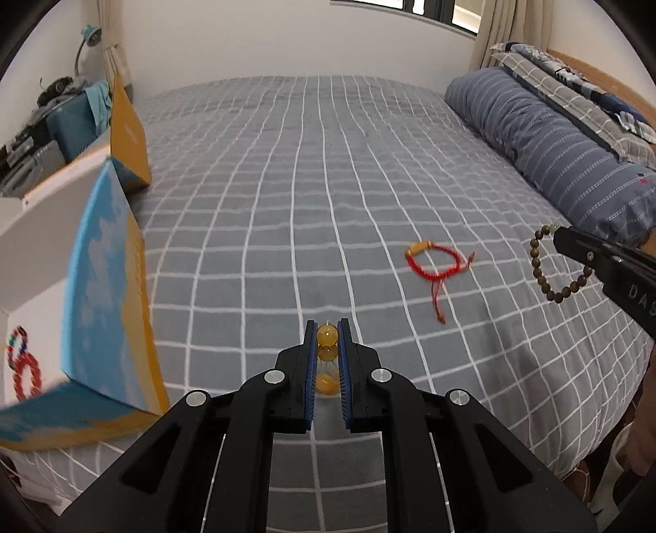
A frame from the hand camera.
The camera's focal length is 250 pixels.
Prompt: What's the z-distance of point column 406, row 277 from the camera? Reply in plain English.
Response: I'd estimate 246 millimeters.

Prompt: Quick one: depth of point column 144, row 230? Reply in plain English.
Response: About 267 millimeters from the camera.

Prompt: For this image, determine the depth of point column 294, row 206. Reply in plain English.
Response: Looks like 317 millimeters.

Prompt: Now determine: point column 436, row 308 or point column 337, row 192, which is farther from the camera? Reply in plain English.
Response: Point column 337, row 192 is further away.

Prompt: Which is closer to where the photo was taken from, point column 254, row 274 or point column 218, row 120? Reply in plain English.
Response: Point column 254, row 274 is nearer.

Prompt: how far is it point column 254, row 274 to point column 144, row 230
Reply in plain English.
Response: Roughly 183 millimeters in a straight line.

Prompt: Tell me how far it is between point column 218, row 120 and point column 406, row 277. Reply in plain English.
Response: Somewhere around 691 millimeters.

